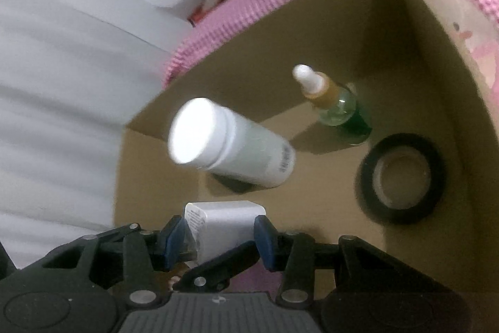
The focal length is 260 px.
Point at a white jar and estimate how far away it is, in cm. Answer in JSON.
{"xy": [210, 137], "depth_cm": 18.8}
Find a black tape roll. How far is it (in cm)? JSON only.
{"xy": [409, 214], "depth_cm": 15.3}
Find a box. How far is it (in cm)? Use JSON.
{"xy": [367, 27], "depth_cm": 15.2}
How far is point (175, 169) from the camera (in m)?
0.338
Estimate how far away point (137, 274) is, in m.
0.067
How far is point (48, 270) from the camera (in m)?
0.060
